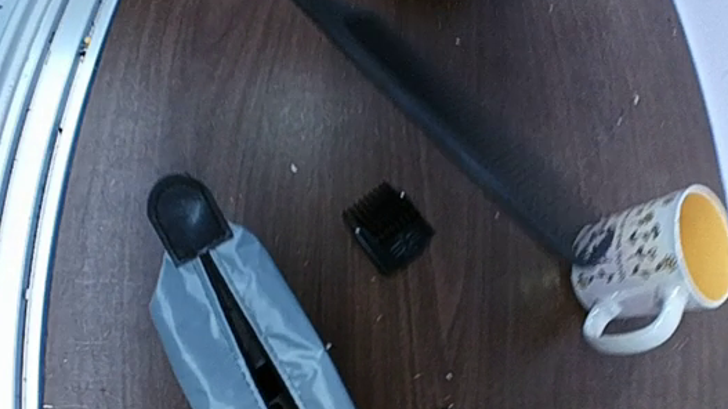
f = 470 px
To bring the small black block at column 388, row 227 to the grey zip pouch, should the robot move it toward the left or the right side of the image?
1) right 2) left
2) left
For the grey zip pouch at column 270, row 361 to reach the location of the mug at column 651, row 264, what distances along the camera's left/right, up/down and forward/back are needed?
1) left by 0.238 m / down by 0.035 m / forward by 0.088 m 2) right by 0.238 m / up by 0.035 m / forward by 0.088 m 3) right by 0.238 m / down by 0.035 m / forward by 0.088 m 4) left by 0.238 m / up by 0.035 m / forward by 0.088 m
2) right by 0.238 m / up by 0.035 m / forward by 0.088 m
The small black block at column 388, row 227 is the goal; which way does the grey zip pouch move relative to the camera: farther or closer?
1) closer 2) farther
2) farther
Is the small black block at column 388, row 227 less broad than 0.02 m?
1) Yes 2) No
2) No
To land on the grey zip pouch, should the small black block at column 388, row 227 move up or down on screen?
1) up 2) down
2) down
